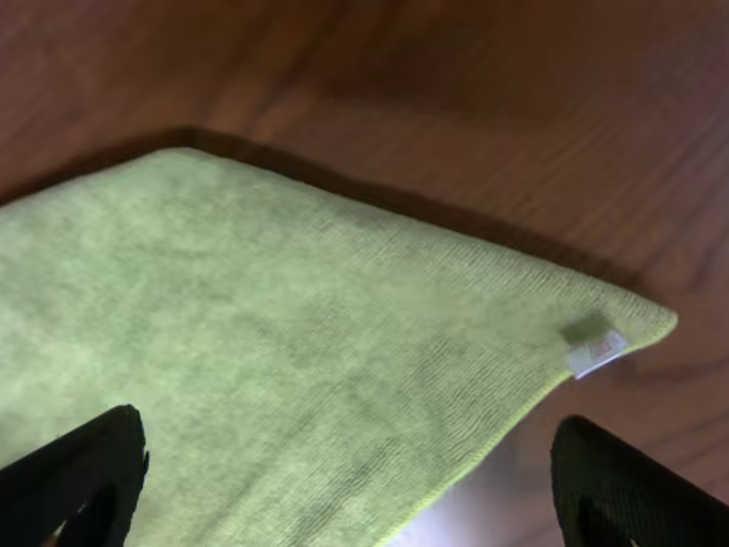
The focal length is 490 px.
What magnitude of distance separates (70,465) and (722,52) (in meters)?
0.287

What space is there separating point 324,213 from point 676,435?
0.198m

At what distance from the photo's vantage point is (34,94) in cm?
23.0

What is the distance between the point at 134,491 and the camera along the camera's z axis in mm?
94

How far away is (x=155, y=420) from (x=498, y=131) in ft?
0.711

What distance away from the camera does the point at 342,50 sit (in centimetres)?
22.8

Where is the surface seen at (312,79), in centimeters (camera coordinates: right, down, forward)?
(-2.5, -9.0, 22.9)

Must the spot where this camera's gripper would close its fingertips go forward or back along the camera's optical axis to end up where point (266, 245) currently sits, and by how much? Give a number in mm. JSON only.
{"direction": "forward", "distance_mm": 127}

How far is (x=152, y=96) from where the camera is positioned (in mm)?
230

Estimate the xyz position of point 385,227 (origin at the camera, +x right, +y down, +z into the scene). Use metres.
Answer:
(0.008, -0.020, 0.211)

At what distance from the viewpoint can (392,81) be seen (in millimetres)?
228

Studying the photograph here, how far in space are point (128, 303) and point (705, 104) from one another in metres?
0.286

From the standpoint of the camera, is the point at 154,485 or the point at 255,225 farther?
the point at 154,485

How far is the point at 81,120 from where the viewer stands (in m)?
0.231

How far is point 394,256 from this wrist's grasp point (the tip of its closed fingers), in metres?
0.125

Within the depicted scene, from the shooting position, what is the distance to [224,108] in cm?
23.0

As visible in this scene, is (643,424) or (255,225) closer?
(255,225)

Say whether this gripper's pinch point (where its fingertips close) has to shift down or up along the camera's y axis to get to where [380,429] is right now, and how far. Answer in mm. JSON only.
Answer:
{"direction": "down", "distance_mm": 41}

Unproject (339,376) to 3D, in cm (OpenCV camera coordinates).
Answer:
(-1.2, 5.0, 23.9)

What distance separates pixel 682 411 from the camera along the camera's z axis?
23.8 centimetres

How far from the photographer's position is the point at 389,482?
0.242 m

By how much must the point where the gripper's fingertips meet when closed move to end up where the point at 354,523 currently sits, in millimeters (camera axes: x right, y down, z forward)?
(-1, 90, 150)

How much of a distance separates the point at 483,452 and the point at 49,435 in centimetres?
21.7
